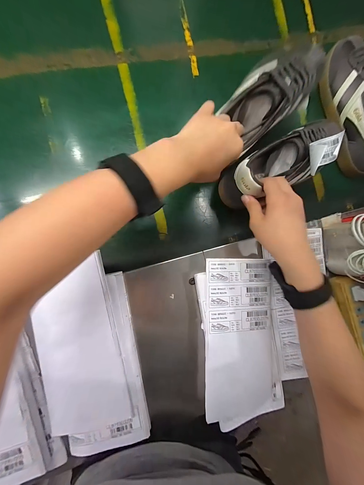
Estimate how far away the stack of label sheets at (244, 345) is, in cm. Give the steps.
Opposite edges: (225, 259), (238, 427)
True size ≈ 28.3 cm
Size in pixels = √((238 - 225)² + (427 - 259)²) = 169 px
Focal length ≈ 190 px
Depth = focal length × true size / size in pixels = 190 × 28.3 / 169 = 31.8 cm
